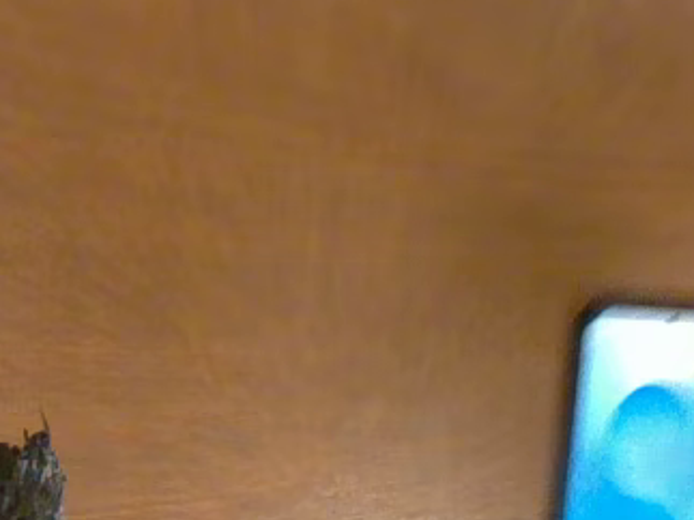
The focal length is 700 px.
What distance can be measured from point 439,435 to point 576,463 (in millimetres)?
57

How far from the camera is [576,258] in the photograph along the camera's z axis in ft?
0.853

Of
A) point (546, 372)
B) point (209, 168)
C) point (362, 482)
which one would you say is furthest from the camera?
point (546, 372)

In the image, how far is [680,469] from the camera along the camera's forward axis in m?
0.273

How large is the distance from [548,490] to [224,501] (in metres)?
0.122

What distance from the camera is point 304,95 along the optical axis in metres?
0.224

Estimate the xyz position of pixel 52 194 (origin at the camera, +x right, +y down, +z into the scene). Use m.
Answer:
(-0.083, -0.019, 0.203)

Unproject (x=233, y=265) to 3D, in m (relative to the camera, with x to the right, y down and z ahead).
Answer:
(-0.035, 0.002, 0.220)

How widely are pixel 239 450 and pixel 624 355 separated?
146mm

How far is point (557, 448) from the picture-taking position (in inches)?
10.32

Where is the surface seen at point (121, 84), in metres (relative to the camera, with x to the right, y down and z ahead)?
(-0.065, -0.051, 0.207)

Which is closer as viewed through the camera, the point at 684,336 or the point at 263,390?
the point at 263,390

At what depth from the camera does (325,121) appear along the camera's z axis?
22.7cm

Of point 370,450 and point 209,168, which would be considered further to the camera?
point 370,450

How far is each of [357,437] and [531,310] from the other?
0.258ft

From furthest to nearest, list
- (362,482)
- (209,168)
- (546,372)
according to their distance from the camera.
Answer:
(546,372) → (362,482) → (209,168)

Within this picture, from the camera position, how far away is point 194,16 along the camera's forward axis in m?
0.212

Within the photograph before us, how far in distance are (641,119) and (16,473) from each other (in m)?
0.248

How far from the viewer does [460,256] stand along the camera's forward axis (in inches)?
9.63

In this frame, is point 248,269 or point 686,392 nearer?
point 248,269

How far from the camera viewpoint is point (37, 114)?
201 mm

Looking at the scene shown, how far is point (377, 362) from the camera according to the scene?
0.237 m

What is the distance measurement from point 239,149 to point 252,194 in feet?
0.047
